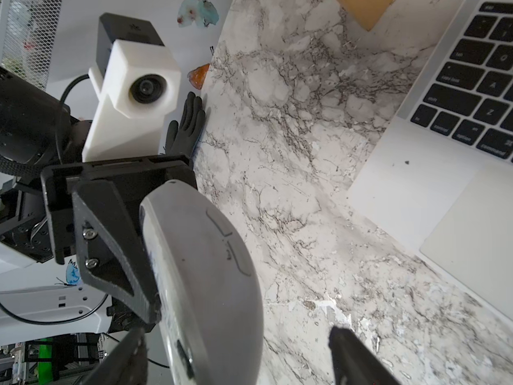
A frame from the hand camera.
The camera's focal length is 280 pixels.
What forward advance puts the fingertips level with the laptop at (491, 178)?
Looks like 0.133 m.
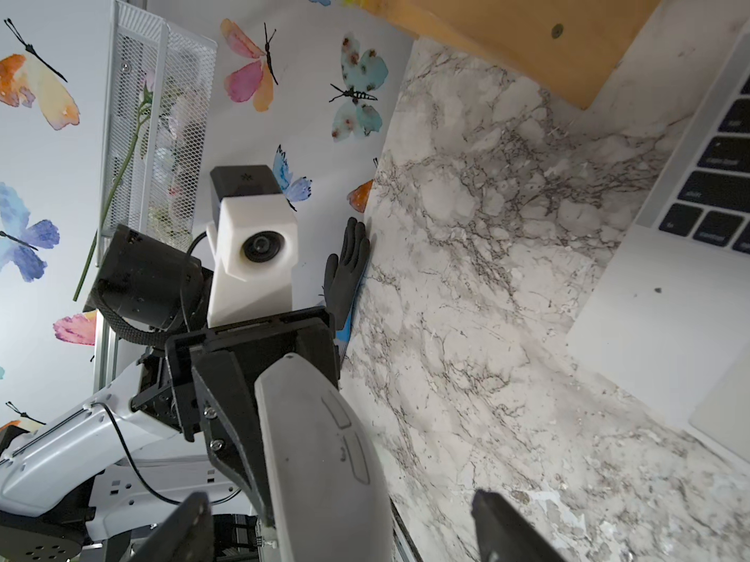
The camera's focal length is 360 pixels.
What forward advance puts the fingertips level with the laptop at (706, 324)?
Looks like 0.119 m.
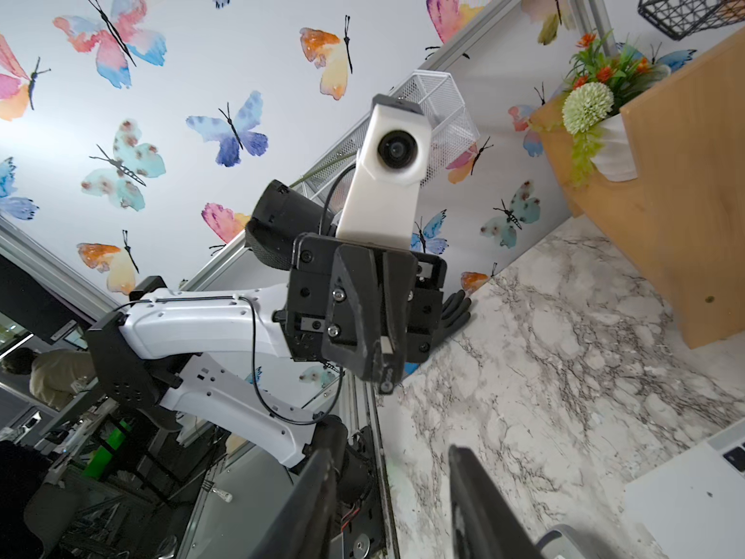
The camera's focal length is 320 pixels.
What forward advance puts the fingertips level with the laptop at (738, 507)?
Looks like 0.108 m.
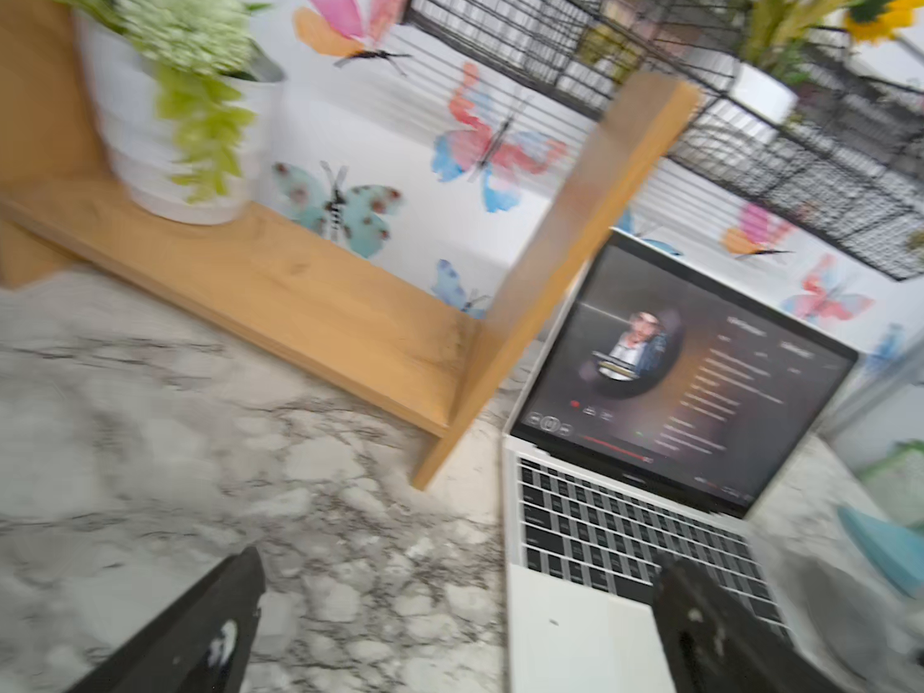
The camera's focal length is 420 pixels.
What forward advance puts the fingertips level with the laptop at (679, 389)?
Looks like 0.271 m.
